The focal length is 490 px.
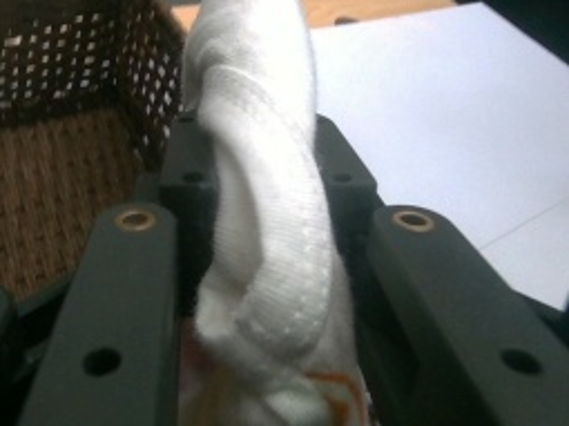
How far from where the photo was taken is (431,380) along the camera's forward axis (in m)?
0.064

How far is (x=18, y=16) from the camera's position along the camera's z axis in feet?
0.930

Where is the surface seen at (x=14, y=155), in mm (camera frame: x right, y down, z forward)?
(-186, -40, 310)

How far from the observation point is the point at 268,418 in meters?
0.081

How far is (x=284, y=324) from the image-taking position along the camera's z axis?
7.6cm

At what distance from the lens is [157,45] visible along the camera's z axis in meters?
0.293

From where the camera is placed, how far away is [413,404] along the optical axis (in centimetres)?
6.9

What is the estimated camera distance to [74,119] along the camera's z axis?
0.347m

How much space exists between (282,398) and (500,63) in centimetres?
66.6

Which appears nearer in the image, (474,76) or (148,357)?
(148,357)

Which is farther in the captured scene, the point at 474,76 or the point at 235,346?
the point at 474,76

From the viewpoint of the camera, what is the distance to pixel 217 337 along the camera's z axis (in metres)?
0.079

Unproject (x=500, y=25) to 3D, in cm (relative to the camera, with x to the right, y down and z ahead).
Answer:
(30.6, -26.9, 73.3)

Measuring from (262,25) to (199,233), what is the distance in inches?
1.82

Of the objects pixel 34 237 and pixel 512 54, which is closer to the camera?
pixel 34 237

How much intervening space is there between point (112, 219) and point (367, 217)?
0.048 meters

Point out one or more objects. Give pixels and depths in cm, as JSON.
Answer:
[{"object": "folded white cloth", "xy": [259, 197], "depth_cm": 8.2}]

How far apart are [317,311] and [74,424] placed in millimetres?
42
